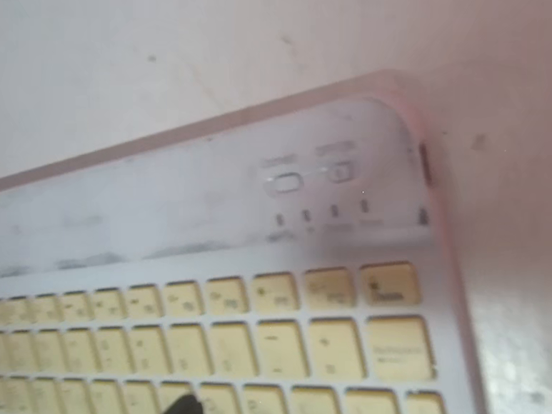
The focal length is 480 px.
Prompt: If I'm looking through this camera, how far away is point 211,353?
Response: approx. 0.159 m

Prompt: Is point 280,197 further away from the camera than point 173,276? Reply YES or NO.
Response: NO

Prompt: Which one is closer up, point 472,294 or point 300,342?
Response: point 472,294

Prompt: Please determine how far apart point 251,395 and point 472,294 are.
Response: approx. 0.076 m

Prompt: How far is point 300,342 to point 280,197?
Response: approx. 0.037 m

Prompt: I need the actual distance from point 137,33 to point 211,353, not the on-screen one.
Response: approx. 0.090 m

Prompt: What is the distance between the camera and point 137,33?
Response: approx. 0.149 m

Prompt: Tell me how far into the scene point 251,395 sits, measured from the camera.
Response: approx. 0.153 m

